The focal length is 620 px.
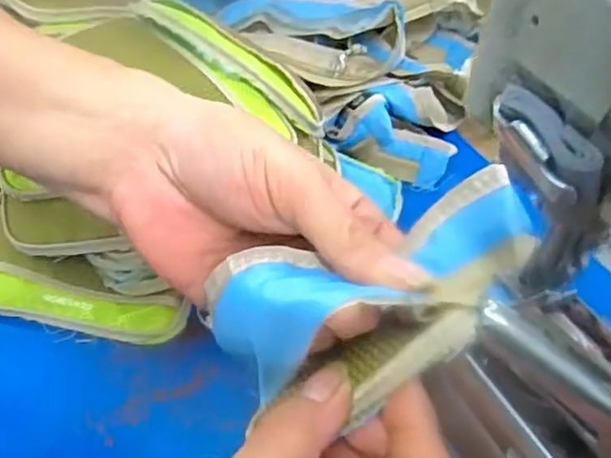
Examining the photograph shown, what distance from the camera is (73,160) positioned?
10.00 inches

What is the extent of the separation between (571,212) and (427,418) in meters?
0.084

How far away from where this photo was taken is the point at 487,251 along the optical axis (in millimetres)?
228

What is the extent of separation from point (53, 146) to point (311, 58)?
462mm

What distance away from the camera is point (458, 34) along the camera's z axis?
79.1 centimetres

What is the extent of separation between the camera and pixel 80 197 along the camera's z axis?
267mm

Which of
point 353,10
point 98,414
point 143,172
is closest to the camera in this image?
point 143,172

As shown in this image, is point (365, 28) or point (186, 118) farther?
point (365, 28)

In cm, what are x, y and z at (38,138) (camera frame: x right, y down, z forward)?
(-11.3, -3.8, 25.8)

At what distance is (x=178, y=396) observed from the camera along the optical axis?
472 mm

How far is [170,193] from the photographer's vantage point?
0.247 m

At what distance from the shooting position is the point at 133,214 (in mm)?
251

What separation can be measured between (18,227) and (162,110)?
0.304 metres

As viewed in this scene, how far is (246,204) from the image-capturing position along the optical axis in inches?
9.22

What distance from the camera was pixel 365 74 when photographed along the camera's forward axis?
2.263ft

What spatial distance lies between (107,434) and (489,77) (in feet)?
1.275

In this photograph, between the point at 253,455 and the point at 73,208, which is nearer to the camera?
the point at 253,455

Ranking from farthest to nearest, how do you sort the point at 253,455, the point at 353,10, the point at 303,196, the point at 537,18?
the point at 353,10, the point at 303,196, the point at 253,455, the point at 537,18

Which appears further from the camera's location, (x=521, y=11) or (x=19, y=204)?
(x=19, y=204)

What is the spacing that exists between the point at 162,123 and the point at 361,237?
9.4cm

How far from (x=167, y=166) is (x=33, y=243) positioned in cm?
29.8

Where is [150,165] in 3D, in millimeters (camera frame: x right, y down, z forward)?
(-63, -25, 247)

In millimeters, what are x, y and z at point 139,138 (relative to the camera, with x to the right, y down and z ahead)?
(-68, -37, 249)
